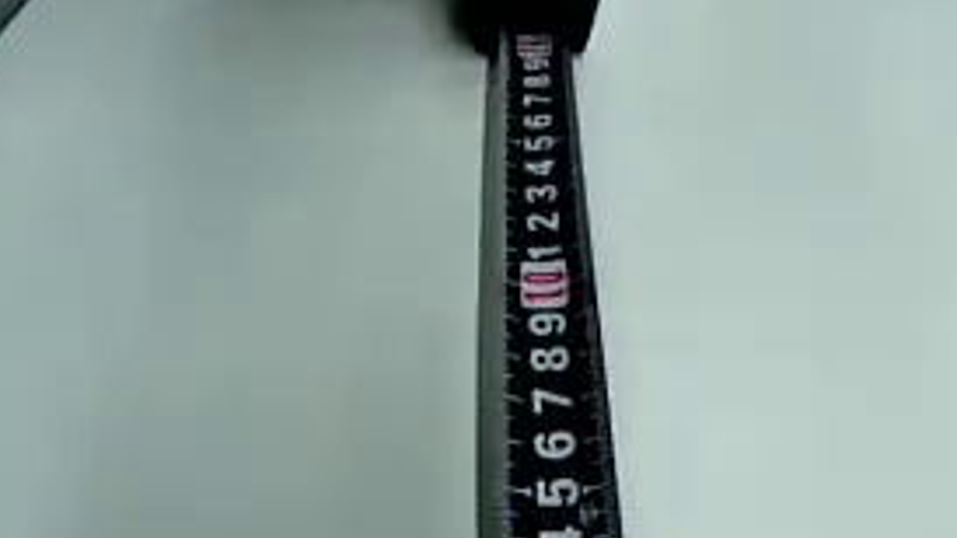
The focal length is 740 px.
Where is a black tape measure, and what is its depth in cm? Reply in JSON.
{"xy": [557, 525], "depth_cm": 13.4}
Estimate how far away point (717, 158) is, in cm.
20.9
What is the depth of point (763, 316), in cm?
17.9
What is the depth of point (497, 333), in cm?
16.2
